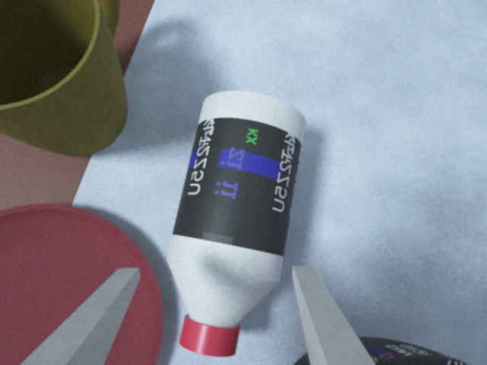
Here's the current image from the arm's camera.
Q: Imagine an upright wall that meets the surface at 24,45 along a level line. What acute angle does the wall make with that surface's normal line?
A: around 84 deg
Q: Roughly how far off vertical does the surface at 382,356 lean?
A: around 1 deg
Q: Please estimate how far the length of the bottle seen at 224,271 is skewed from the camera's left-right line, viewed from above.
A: around 79 deg
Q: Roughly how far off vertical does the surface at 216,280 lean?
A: around 54 deg
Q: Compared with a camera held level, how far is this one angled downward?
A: around 77 deg
